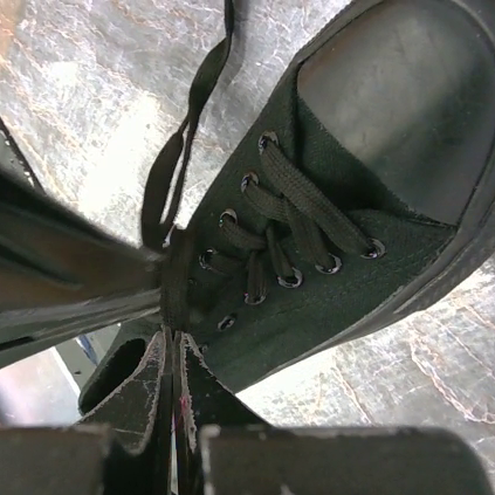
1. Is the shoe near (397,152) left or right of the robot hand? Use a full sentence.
In this image, the shoe near (397,152) sits on the gripper's right.
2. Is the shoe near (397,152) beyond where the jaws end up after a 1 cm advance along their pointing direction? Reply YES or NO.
YES.
